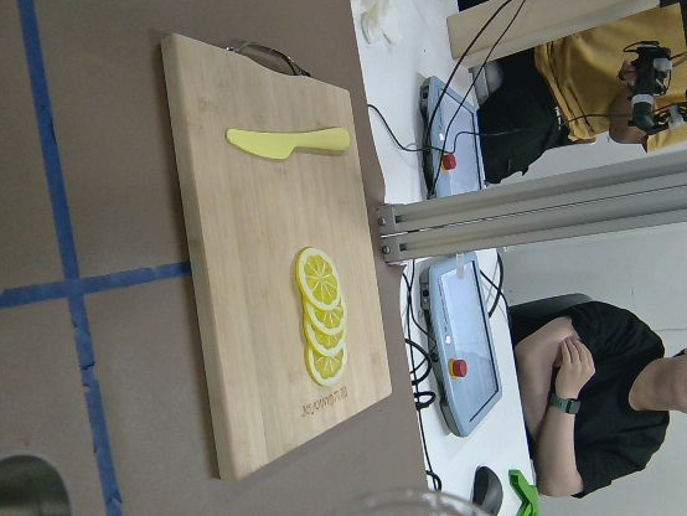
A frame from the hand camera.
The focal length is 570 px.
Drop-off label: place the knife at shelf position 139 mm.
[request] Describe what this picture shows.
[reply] A wooden board holding a yellow-green knife and overlapping lemon slices rests on a brown surface marked with blue tape, with two people and two screened devices with red buttons in the background.
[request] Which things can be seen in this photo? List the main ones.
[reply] Cutting board, knife, lemon slices, blue tape, tablet-like devices, computer mouse, people
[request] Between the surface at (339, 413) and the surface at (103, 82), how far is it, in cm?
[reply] about 33.5cm
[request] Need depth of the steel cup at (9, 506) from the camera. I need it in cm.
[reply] about 13.6cm
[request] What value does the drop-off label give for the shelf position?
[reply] 139 mm
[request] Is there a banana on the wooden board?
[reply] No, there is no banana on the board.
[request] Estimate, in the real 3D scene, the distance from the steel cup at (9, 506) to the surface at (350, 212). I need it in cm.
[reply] about 47.1cm
